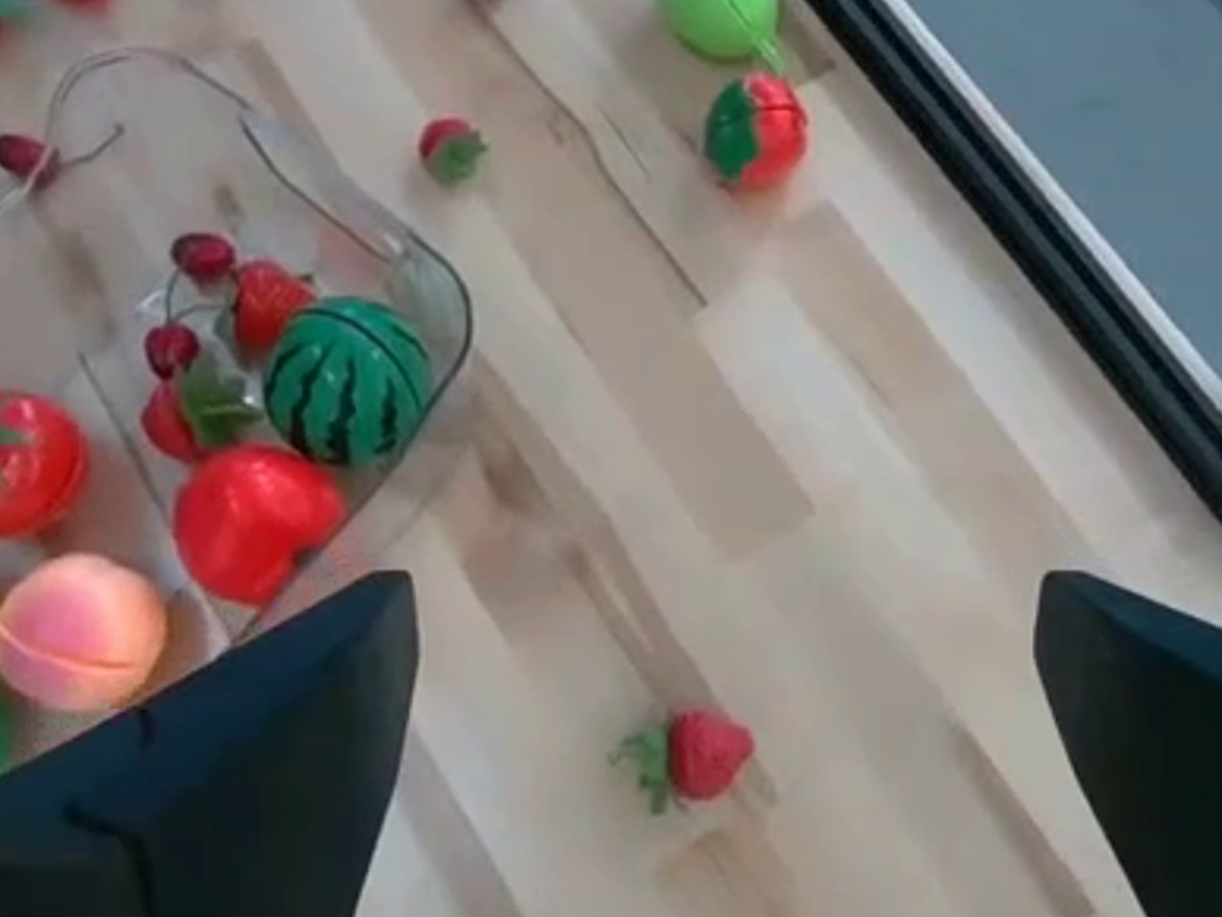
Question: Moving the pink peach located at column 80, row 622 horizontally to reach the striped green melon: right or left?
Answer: right

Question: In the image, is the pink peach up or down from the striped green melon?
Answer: down

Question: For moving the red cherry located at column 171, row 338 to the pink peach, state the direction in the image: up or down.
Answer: down

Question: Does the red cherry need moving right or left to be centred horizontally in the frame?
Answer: right

